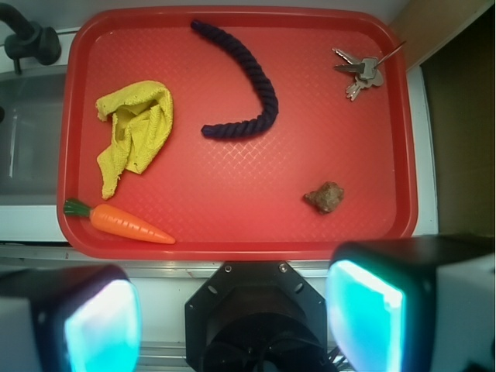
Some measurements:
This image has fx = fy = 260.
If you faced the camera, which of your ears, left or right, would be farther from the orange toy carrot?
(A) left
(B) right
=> (A) left
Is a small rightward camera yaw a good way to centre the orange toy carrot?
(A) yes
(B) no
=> (B) no
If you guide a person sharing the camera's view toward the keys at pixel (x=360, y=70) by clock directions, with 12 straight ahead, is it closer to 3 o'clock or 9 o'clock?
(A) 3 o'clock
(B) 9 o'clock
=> (A) 3 o'clock
